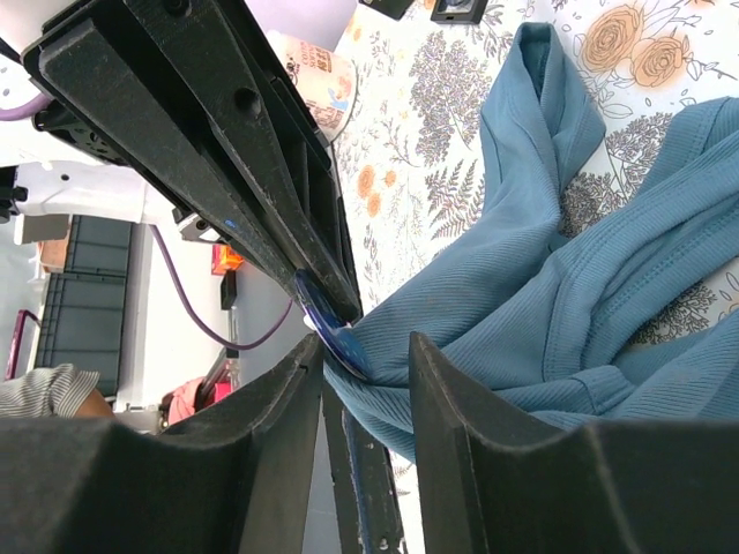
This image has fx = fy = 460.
Given a maximum fingertip travel of 0.1 meters, is the garment at pixel (x=601, y=255) within reach of the gripper?
Answer:
nope
which way does the garment at pixel (x=601, y=255) need to move to get to the brooch at pixel (x=337, y=332)? left or right?
Answer:
left
Look at the brooch at pixel (x=337, y=332). Is the garment at pixel (x=601, y=255) closer to the camera than that, or farther?
Answer:
farther
